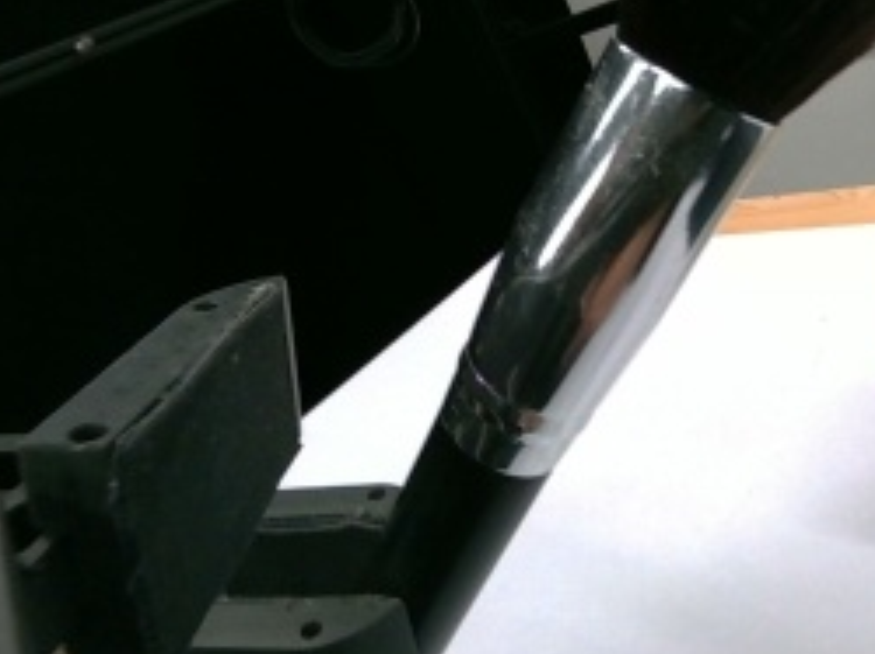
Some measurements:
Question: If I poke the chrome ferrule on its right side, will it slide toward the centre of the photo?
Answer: yes

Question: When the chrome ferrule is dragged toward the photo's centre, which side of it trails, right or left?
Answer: right

